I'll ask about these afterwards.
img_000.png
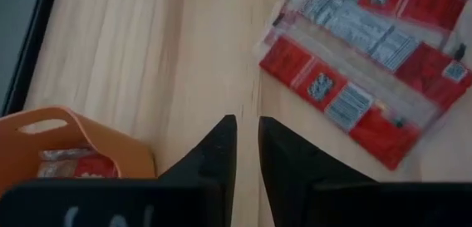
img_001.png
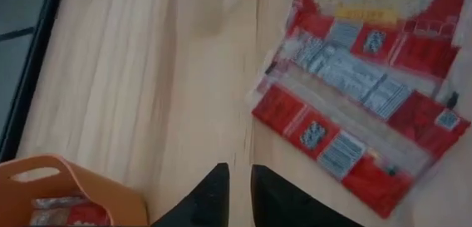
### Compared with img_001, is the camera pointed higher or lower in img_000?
lower

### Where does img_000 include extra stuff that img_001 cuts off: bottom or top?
bottom

